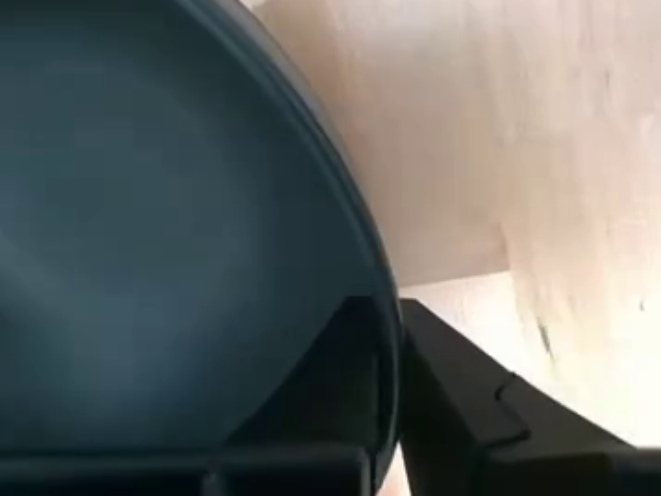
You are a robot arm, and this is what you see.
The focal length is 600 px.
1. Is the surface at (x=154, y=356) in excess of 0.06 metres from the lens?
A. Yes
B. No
A.
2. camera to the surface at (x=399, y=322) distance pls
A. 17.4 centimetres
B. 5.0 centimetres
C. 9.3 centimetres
C.
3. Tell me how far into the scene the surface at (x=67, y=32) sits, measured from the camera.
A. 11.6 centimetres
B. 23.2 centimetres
A.
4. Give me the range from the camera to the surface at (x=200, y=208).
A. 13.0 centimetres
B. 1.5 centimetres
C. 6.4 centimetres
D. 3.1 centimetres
A.
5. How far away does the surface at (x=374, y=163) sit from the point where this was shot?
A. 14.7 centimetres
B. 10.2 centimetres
A.
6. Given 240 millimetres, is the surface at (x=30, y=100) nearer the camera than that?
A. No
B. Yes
B.
